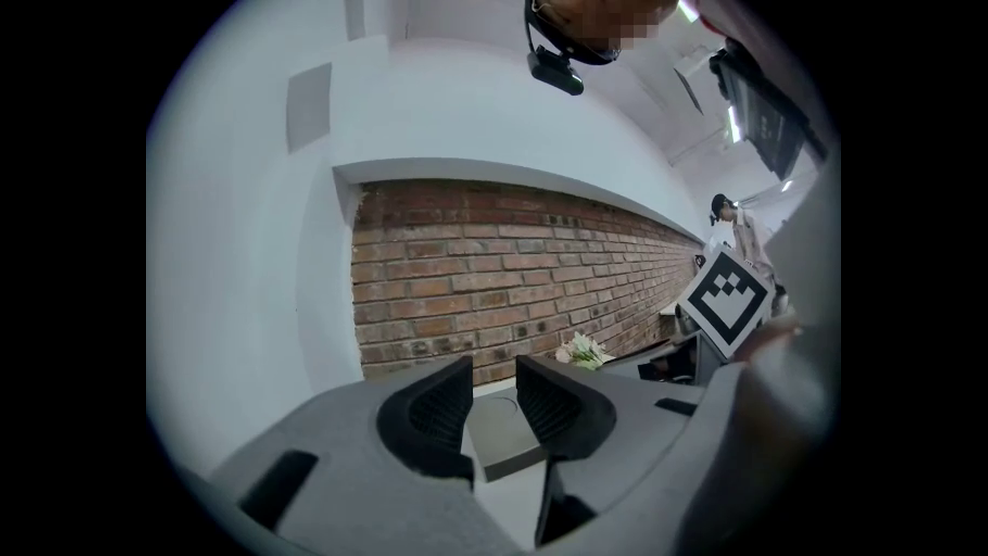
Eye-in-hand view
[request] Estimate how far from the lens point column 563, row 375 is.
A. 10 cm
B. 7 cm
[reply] B.
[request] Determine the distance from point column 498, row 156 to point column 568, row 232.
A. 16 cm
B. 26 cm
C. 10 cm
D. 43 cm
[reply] D.
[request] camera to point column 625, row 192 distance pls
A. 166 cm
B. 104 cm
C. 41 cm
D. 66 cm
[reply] D.
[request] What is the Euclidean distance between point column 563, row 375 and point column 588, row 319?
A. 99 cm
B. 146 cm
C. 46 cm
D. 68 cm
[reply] D.
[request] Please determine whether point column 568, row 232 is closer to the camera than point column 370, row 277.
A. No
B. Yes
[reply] A.
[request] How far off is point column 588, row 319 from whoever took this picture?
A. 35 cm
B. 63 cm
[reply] B.
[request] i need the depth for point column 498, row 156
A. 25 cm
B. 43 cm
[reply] B.
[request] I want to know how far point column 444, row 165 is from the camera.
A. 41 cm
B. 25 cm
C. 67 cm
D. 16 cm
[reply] A.
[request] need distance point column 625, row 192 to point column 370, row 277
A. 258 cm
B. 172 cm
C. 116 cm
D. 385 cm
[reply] C.
